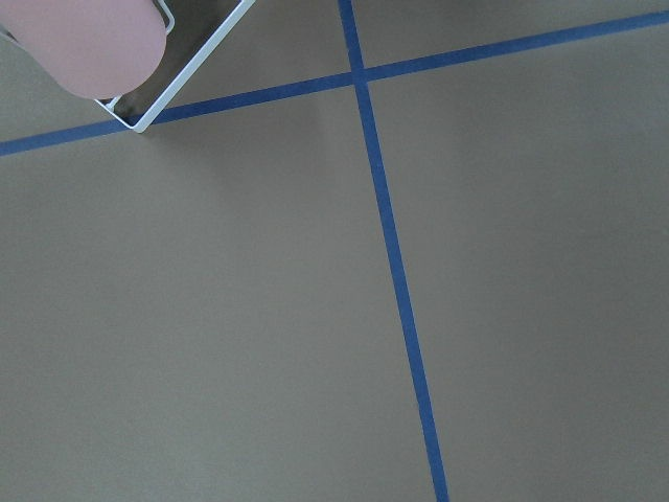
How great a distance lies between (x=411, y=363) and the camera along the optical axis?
372 mm

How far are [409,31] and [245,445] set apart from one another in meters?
0.34

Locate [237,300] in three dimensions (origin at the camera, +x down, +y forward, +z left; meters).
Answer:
(0.036, 0.372, 0.074)

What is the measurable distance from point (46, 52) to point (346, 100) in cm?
19.6

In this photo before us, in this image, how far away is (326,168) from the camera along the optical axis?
0.37m

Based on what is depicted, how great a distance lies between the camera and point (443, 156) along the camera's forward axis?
36.9 centimetres

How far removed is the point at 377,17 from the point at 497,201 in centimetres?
16.6

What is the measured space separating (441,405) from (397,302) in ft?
0.28

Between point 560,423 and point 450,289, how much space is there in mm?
134

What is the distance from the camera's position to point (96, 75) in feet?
0.93

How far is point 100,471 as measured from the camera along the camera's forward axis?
0.38 meters

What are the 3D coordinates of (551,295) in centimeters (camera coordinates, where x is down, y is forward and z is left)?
(3.2, 37.0, -16.5)

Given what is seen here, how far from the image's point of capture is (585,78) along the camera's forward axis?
14.45 inches

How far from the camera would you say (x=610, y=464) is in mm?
372

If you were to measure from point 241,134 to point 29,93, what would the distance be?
16.6 cm

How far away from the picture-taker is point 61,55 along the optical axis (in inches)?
10.53

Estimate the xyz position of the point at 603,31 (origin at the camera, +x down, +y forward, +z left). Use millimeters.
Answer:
(-168, 366, -203)

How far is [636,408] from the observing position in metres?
0.37
